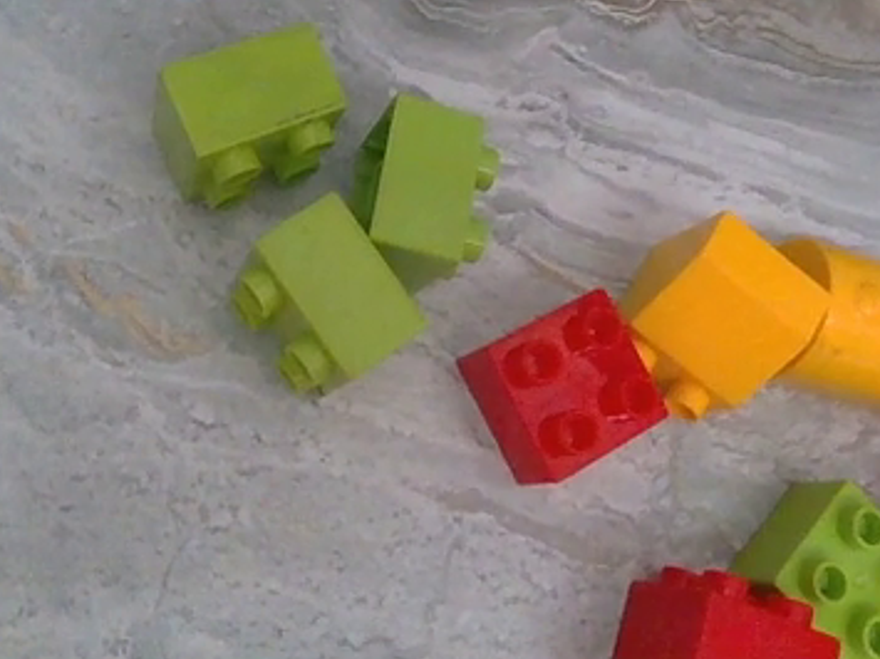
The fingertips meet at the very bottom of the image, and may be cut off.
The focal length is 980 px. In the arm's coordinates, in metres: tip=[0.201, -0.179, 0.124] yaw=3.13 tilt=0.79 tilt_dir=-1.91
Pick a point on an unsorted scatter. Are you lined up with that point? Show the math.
Unsorted scatter: at (648, 385)
Spot straight below the gripper: (254, 587)
Offset right in the image ≈ 0.079 m
Offset up in the image ≈ 0.040 m
Image right, in the arm's axes = (cos(yaw), sin(yaw)) = (cos(3.13), sin(3.13)) = (-1.000, 0.012)
Image up, in the arm's axes = (-sin(yaw), cos(yaw)) = (-0.012, -1.000)
Move = offset right × image right + offset up × image up = 0.079 × (-1.000, 0.012) + 0.040 × (-0.012, -1.000) = (-0.079, -0.039) m
Goal = tip + move = (0.201, -0.179) + (-0.079, -0.039) = (0.122, -0.218) m
Length of the move = √((-0.079)² + (-0.039)²) = 0.088 m
Lined up (within 0.02 m)? 0.088 ≥ 0.02, so no
